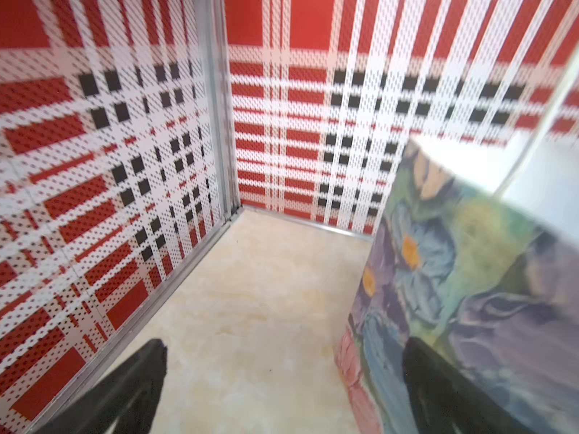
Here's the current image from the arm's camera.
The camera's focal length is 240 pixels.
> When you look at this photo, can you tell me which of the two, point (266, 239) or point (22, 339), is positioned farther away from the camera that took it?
point (266, 239)
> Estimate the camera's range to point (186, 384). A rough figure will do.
approximately 28 centimeters
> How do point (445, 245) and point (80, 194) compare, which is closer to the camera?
point (445, 245)
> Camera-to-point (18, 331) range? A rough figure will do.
approximately 25 centimeters
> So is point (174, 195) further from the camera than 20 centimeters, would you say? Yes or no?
yes
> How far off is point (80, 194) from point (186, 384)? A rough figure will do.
approximately 24 centimeters
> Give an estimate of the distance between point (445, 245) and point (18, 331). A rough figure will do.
approximately 40 centimeters
